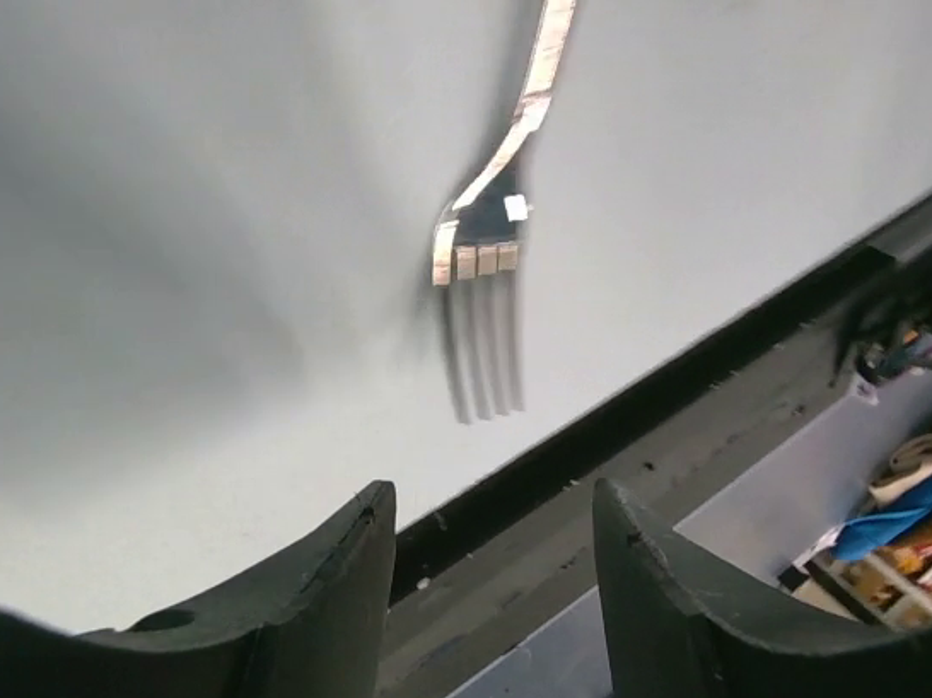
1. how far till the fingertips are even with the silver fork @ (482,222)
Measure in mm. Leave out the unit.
61
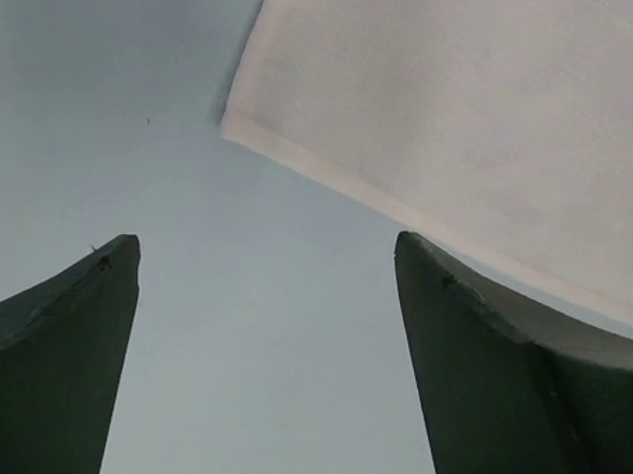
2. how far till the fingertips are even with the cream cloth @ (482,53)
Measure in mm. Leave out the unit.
89
